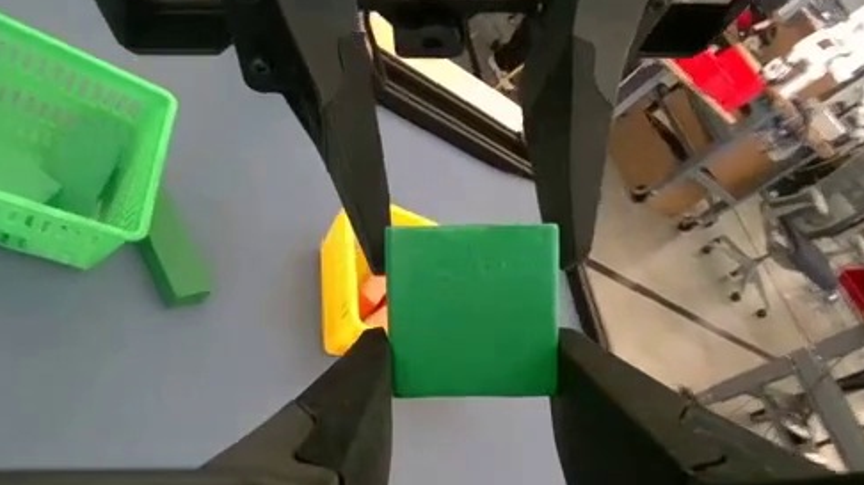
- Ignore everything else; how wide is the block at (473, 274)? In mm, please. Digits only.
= 28
